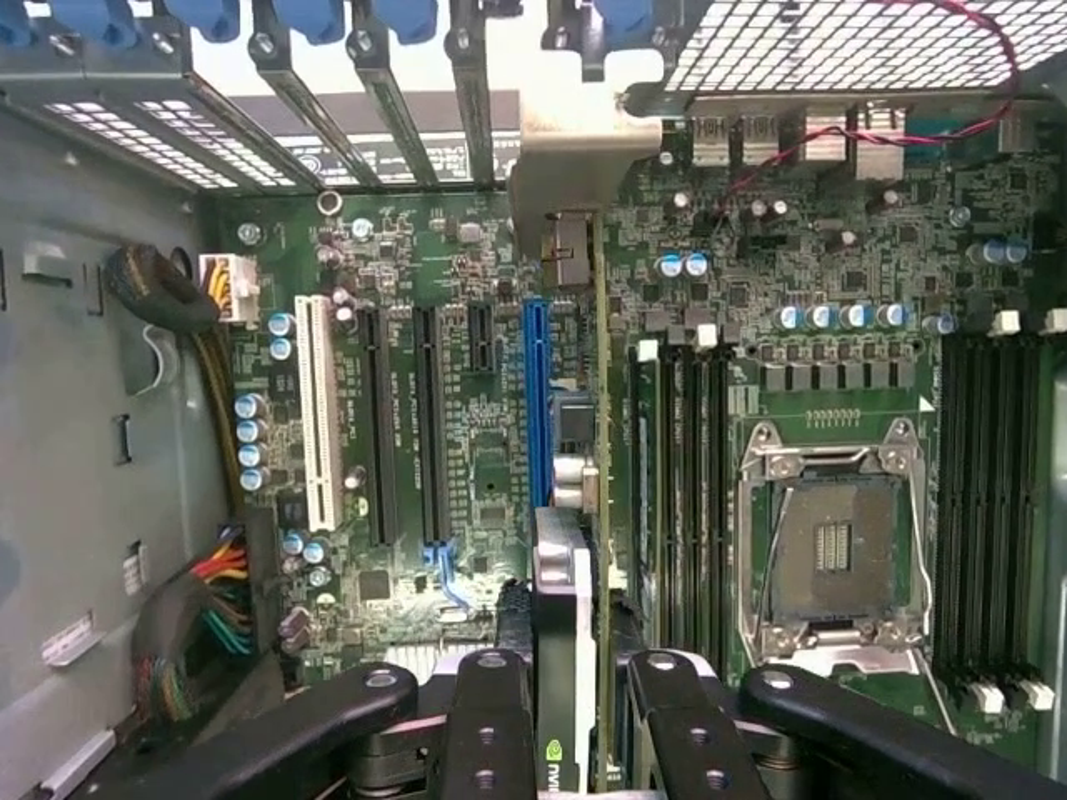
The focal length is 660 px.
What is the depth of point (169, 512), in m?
0.21
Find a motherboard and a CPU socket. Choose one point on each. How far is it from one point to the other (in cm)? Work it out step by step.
Motherboard: pixel (812, 332), depth ≈ 25.3 cm
CPU socket: pixel (827, 515), depth ≈ 25.9 cm
Difference across the image ≈ 7.2 cm
Depth difference = 25.9 − 25.3 = 0.6 cm
Total distance = √(difference across the image² + depth difference²) = √(7.2² + 0.6²) = 7.2 cm
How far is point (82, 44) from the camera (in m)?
0.13
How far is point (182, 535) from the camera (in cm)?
22.0
